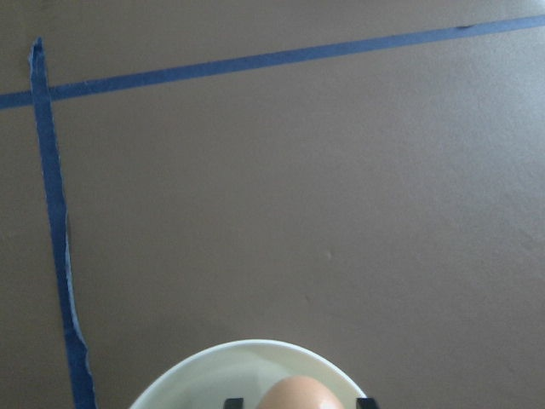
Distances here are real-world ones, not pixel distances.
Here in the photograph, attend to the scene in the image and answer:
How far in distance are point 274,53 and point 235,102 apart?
0.160 feet

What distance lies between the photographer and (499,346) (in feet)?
0.753

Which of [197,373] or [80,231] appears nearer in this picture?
[197,373]

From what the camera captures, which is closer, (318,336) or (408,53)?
(318,336)

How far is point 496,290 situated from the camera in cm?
24.1

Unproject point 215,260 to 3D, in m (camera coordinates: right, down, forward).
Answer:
(-0.032, 0.030, 0.221)

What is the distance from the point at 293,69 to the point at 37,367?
0.228m

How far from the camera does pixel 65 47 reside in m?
0.248

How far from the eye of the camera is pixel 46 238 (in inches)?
8.28

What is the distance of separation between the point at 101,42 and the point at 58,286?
15.4 centimetres

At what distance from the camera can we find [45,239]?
0.690ft

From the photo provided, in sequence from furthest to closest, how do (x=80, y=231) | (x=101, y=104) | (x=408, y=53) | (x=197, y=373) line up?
(x=408, y=53), (x=101, y=104), (x=80, y=231), (x=197, y=373)

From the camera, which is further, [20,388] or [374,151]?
[374,151]

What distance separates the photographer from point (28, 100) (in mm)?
233

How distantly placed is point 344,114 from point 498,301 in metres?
0.150

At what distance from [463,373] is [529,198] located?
0.128 meters

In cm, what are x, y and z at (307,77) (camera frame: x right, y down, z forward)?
(2.4, -8.8, 27.0)

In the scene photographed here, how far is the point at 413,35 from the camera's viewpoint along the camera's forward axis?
0.296m

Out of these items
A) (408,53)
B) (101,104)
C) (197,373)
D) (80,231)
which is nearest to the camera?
(197,373)

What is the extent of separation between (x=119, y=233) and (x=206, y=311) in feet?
0.210

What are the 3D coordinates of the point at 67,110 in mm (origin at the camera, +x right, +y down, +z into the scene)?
(-122, -57, 235)

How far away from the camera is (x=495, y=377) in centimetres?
22.3

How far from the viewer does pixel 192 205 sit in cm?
22.9
